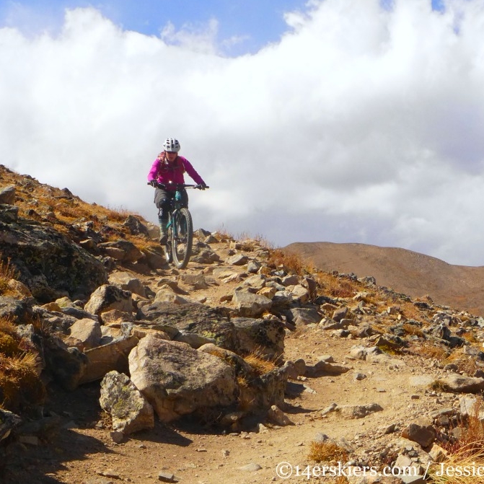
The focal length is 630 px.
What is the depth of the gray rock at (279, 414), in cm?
690.6
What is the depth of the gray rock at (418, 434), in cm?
555.1
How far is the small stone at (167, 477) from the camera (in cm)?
514.5
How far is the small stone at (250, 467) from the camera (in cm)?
536.7
